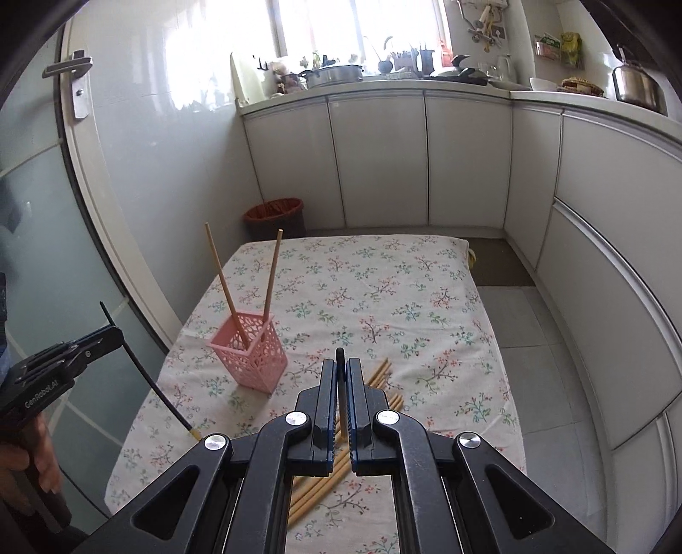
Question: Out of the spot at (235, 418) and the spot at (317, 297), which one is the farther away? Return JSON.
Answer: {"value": "spot at (317, 297)"}

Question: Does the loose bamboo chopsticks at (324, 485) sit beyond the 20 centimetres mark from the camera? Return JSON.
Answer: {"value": true}

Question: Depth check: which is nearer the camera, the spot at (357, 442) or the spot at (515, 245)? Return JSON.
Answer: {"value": "spot at (357, 442)"}

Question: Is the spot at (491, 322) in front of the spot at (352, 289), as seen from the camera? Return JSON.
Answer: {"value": false}

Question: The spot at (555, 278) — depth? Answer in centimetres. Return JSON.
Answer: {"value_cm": 68}

